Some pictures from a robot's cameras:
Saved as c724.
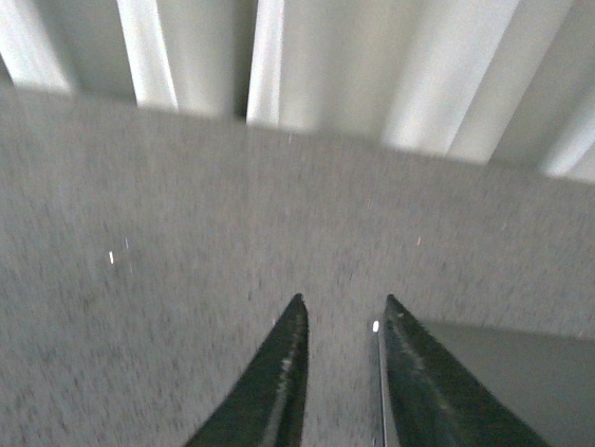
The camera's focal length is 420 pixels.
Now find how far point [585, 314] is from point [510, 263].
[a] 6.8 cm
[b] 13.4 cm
a
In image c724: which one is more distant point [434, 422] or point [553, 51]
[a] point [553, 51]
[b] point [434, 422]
a
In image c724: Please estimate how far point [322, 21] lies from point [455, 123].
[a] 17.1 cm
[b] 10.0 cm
a
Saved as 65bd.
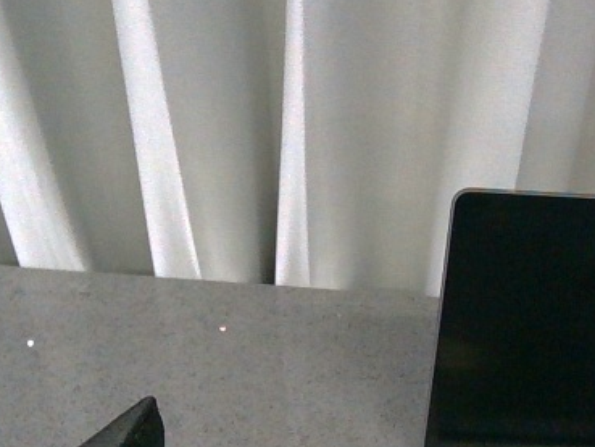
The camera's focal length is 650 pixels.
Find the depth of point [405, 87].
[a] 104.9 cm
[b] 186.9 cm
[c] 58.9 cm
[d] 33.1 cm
c
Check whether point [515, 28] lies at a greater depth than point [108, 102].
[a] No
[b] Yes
a
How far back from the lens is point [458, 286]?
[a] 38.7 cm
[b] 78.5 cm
a
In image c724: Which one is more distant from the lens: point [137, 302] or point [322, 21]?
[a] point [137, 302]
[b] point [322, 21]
b
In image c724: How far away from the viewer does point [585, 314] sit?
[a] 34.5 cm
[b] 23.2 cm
a
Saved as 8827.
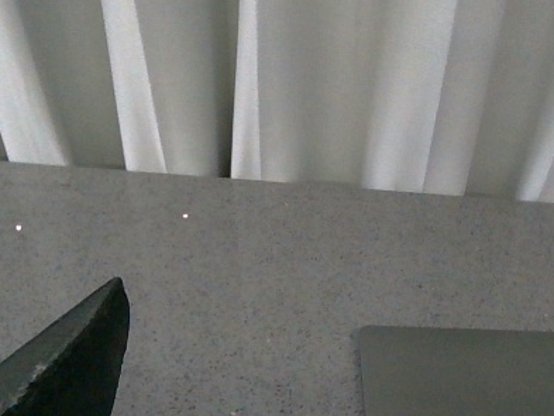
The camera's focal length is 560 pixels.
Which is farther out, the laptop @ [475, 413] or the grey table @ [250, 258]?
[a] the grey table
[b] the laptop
a
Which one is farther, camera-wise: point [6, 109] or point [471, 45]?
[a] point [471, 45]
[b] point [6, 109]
b
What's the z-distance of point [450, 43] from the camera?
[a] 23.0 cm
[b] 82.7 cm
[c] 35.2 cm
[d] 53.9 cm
d
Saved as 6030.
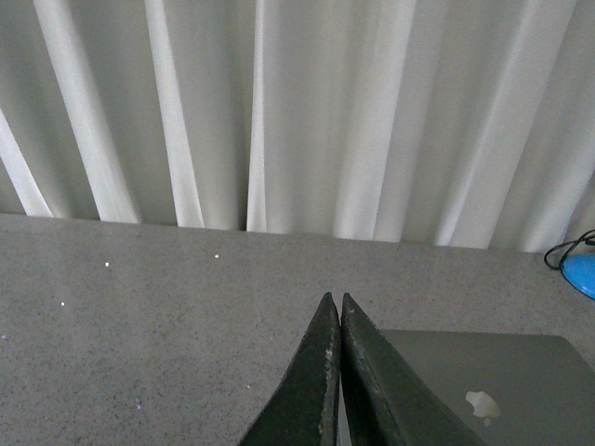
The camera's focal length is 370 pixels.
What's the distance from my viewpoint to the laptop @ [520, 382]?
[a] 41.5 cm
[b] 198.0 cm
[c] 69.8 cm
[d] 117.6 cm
a
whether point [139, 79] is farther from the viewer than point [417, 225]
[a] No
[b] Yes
a
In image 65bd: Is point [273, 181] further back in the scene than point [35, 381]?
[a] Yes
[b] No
a
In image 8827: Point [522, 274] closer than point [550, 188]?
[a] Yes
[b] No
a
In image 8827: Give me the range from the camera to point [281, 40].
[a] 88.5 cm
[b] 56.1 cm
b
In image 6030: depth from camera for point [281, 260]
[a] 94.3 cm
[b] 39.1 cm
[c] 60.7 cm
c
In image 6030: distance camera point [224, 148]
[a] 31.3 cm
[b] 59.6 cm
b
